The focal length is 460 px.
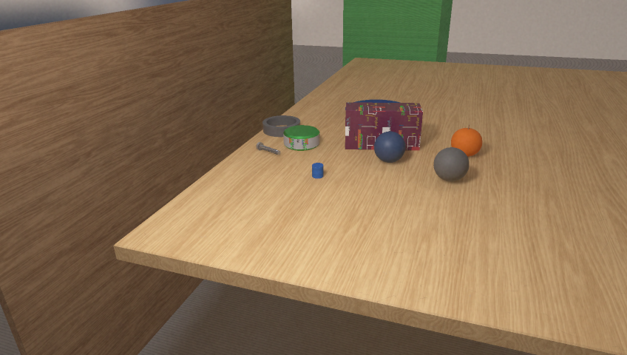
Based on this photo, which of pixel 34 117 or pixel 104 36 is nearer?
pixel 34 117

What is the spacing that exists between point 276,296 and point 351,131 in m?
0.71

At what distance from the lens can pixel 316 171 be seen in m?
0.91

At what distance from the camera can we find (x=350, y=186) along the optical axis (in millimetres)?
885

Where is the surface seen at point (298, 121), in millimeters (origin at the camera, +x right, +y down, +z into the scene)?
(-38, -142, 1162)

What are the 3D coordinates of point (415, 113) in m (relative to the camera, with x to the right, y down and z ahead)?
(0.223, -0.140, 1.003)

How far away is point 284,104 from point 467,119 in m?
1.01

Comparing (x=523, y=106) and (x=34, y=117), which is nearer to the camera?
(x=34, y=117)

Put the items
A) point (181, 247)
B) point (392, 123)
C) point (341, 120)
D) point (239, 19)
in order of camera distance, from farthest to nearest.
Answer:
point (239, 19) → point (341, 120) → point (392, 123) → point (181, 247)

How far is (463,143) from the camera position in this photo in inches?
38.34

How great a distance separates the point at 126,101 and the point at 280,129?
38.2 centimetres

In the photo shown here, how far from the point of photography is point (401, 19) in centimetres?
196.4

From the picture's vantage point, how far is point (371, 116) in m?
1.01

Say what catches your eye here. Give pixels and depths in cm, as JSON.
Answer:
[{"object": "ball", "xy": [451, 164], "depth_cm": 85.8}, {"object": "cylinder", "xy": [317, 170], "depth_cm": 91.1}]

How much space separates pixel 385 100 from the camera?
1.34 meters

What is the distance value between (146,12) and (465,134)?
2.704 ft

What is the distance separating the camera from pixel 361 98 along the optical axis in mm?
1421

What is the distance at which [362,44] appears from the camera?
2.06 m
